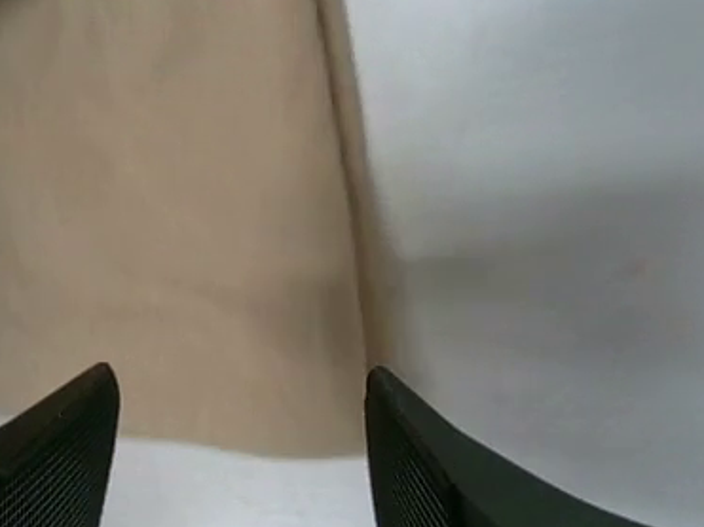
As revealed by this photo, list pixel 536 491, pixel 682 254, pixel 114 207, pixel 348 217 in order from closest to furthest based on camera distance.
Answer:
pixel 536 491 < pixel 682 254 < pixel 348 217 < pixel 114 207

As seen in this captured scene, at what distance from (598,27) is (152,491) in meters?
0.238

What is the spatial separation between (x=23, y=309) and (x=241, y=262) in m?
0.100

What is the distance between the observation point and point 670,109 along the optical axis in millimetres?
166

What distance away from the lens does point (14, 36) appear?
0.214 metres

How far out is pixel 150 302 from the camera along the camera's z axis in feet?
0.805

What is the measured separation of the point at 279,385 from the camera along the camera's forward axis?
9.45 inches

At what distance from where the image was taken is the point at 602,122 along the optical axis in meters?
0.172

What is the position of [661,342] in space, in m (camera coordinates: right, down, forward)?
(0.075, 0.020, 0.190)

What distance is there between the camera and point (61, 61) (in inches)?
8.34

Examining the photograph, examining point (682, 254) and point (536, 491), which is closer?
point (536, 491)

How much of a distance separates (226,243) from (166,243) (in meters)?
0.023

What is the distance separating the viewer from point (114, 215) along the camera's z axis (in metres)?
0.233

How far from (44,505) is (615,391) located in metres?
0.152

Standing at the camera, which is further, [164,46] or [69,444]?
[164,46]

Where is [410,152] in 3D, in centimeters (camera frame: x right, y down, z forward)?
(1.4, -2.8, 19.1)

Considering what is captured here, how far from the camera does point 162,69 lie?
202 mm

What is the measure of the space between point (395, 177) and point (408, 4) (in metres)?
0.043

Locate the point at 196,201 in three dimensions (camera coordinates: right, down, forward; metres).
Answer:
(-0.047, -0.018, 0.220)

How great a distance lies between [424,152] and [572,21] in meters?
0.045

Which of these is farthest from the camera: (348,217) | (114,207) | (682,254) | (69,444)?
(114,207)

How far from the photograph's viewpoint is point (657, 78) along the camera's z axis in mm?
164

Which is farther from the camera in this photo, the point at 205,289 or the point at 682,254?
the point at 205,289
